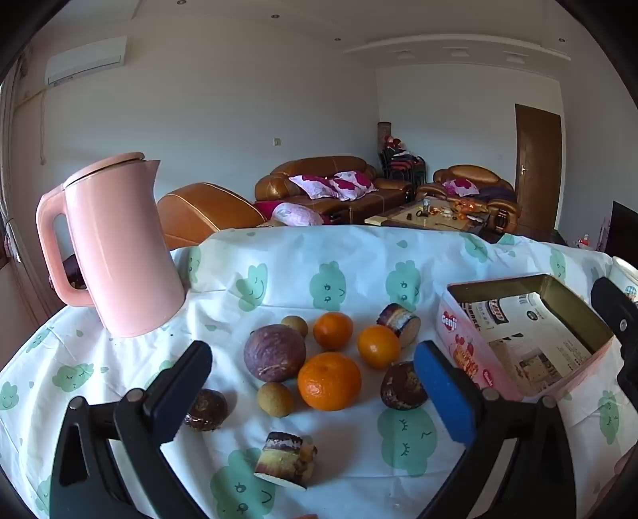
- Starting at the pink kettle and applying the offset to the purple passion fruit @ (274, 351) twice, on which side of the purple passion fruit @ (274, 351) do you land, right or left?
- right
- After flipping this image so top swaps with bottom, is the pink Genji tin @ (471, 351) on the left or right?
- right
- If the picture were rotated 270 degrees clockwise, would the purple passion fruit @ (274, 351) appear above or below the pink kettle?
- above
